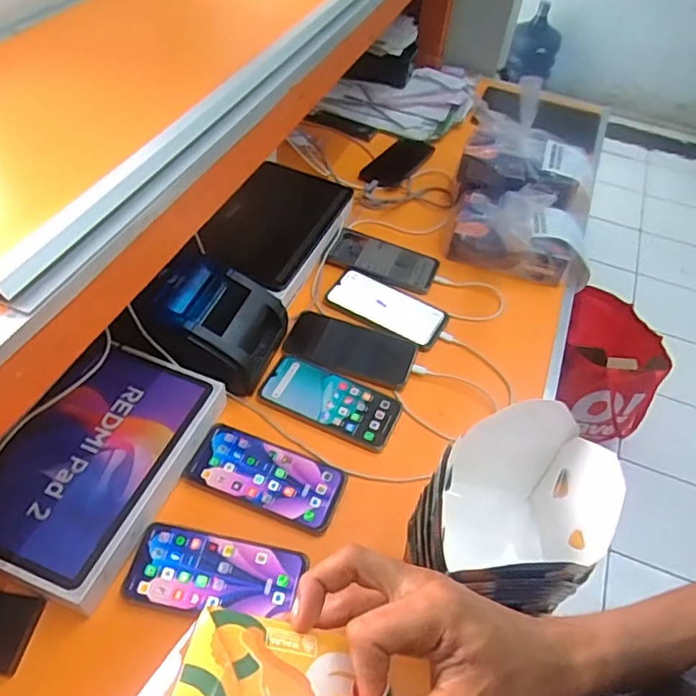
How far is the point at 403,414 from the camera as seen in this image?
71.7cm

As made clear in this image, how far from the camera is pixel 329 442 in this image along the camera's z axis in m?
0.684

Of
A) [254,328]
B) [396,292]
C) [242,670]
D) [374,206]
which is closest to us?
[242,670]

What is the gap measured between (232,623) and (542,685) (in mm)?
147

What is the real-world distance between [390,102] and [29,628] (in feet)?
3.566

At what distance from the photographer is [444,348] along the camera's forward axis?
785 mm

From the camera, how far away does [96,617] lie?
534 millimetres

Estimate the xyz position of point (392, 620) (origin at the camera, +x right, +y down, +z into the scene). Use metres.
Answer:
(0.020, 0.125, 0.261)

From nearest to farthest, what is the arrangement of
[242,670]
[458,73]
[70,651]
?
[242,670] < [70,651] < [458,73]

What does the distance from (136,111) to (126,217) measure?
3.225ft

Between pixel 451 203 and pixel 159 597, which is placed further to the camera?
pixel 451 203

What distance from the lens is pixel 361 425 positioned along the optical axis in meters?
0.696

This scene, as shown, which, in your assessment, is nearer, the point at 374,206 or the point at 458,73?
the point at 374,206

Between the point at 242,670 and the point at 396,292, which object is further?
the point at 396,292

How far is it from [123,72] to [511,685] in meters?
1.275

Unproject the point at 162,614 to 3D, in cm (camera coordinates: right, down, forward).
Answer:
(-17.7, 25.3, 54.2)

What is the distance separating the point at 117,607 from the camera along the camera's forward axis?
1.772 feet

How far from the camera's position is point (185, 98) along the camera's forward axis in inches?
50.03

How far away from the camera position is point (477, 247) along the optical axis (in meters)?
0.879

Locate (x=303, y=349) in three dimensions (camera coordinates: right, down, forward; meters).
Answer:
(-0.059, 0.002, 0.763)

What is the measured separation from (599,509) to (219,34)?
3.717 ft

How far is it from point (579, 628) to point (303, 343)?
53.1 cm

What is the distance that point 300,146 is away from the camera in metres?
1.043
